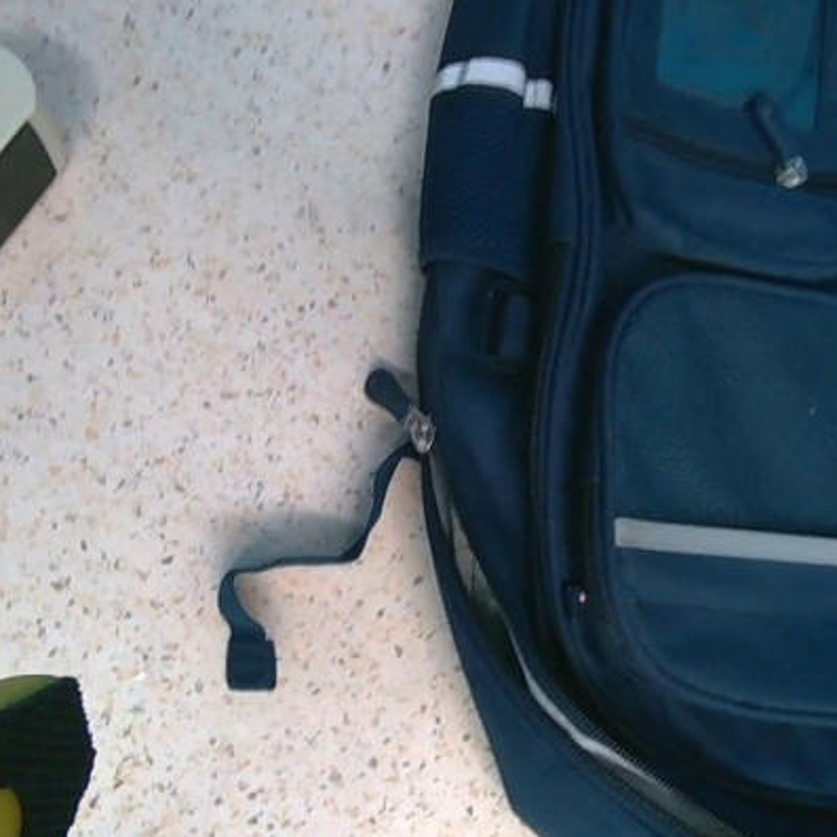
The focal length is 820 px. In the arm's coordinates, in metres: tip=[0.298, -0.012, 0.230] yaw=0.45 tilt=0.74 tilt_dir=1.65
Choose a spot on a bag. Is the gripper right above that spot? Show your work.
Bag: pixel (776, 420)
Where the gripper would land: (298, 633)
Error right in the image ≈ 0.166 m
Error up in the image ≈ 0.077 m
Image right, in the arm's axes = (cos(yaw), sin(yaw)) = (cos(0.45), sin(0.45)) = (0.900, 0.435)
Image up, in the arm's axes = (-sin(yaw), cos(yaw)) = (-0.435, 0.900)
Move = error right · image right + error up · image up = 0.166 · (0.900, 0.435) + 0.077 · (-0.435, 0.900) = (0.116, 0.142) m
New position = tip + move = (0.298, -0.012) + (0.116, 0.142) = (0.414, 0.130) m
Distance to move = √(0.116² + 0.142²) = 0.183 m
Lined up (within 0.02 m)? 0.183 ≥ 0.02, so no
